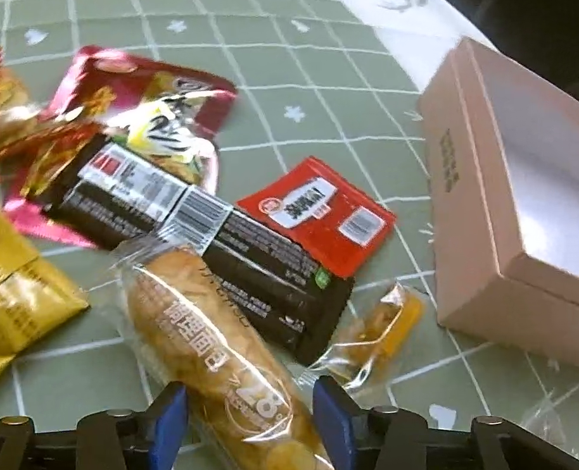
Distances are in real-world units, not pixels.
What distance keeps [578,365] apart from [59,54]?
1.248 ft

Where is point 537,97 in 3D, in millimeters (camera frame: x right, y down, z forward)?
(195, -110, 325)

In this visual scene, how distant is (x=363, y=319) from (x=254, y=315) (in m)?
0.053

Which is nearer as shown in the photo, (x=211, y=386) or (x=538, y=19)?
(x=211, y=386)

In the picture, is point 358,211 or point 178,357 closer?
point 178,357

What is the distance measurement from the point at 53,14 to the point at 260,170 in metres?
0.201

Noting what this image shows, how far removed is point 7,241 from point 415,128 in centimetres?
27.0

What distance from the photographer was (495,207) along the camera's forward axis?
21.3 cm

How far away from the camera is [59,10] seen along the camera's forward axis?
11.47 inches

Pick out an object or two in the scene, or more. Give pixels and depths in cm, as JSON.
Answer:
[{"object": "long bread stick packet", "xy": [222, 357], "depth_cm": 14.5}]

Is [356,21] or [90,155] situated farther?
[356,21]

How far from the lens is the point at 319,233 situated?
22.9 centimetres

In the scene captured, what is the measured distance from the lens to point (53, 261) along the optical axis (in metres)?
0.186

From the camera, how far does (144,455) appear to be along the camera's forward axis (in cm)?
8.7

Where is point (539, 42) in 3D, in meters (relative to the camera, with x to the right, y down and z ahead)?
(1.175, -0.915, 1.864)

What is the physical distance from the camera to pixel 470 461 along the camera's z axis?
8.2cm

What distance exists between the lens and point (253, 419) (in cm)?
13.9

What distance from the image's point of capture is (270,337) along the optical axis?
0.192m
